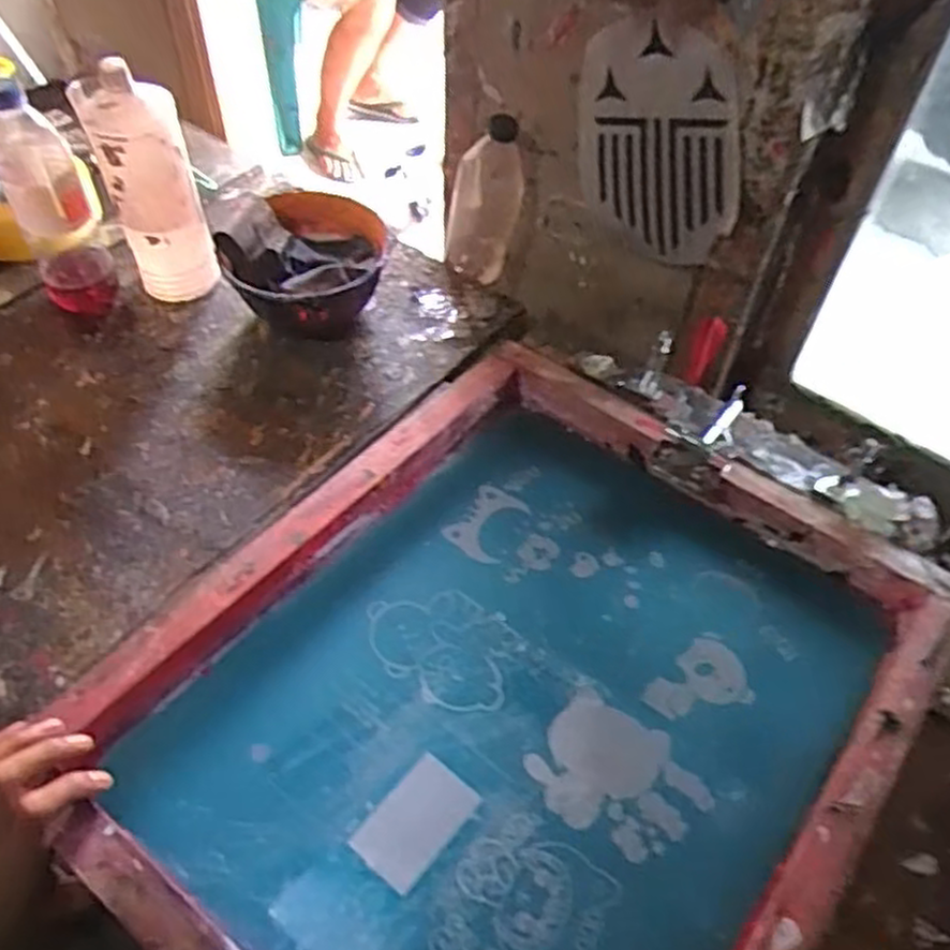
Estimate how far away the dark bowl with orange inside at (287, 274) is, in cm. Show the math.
Opposite edges: (214, 244), (388, 244)
True size ≈ 18.2 cm
Size in pixels = 388 − 214 = 174 px
Focal length ≈ 820 px
Depth = focal length × true size / size in pixels = 820 × 18.2 / 174 = 85.8 cm
